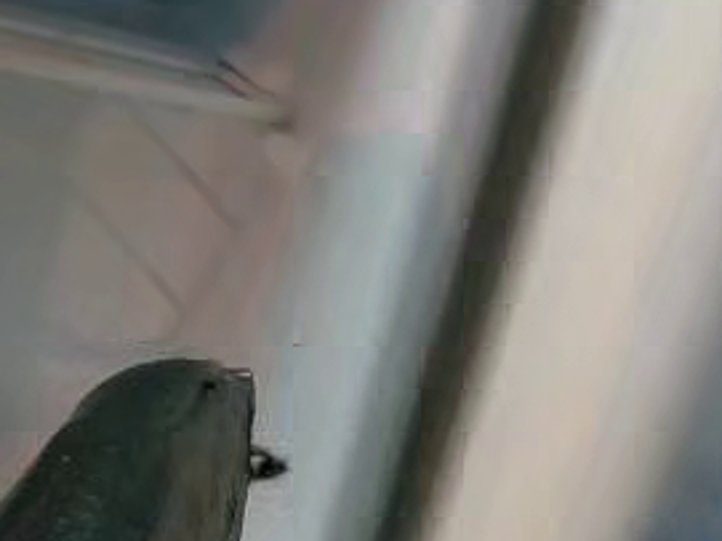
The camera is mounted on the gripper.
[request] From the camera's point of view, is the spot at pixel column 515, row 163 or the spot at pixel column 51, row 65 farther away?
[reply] The spot at pixel column 51, row 65 is the farther one.
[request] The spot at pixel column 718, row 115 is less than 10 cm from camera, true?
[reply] No.
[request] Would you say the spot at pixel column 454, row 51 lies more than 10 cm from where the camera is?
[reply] Yes.
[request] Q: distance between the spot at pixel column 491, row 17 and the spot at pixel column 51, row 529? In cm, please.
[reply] Best guess: 19.5 cm.
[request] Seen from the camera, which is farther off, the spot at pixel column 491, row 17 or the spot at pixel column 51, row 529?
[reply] The spot at pixel column 491, row 17, it's more distant.
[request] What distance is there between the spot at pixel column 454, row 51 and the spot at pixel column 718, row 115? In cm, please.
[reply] Approximately 10.8 cm.
